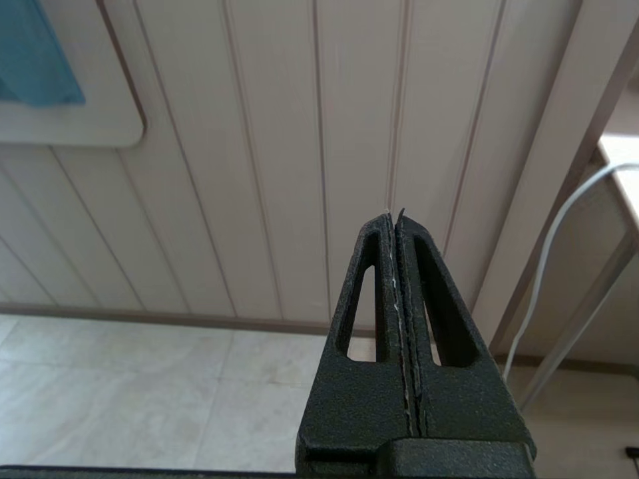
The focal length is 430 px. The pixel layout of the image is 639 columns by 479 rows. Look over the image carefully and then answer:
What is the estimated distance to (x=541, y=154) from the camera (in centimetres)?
57.1

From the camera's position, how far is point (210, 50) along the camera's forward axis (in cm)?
62.1

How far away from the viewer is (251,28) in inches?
23.25

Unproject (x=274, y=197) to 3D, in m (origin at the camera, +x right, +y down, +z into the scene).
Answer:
(-0.078, -0.076, 0.797)

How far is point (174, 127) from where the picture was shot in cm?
71.7

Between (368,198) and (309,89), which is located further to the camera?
(368,198)

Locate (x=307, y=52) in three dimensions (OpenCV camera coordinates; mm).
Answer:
(-14, -257, 603)

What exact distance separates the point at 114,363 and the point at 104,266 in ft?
0.78

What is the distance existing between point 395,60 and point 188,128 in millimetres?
341

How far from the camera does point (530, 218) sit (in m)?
0.59

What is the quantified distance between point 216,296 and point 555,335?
779 millimetres

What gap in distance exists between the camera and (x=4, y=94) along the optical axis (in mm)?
688

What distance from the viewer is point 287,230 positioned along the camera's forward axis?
85.2 centimetres

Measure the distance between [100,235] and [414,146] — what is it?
0.66 meters

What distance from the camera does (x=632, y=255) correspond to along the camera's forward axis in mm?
369

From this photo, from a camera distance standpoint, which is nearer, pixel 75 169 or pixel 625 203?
pixel 625 203

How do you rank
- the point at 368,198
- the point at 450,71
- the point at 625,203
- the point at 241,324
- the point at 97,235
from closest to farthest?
the point at 625,203
the point at 450,71
the point at 368,198
the point at 97,235
the point at 241,324

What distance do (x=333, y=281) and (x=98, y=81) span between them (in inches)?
22.04

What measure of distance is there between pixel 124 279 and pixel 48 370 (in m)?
0.29

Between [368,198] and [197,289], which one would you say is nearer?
[368,198]

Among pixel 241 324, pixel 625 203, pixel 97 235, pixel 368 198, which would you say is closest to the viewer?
pixel 625 203

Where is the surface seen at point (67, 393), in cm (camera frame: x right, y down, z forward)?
(-56.2, 34.7, 101.5)

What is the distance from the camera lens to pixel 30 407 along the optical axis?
100.6cm
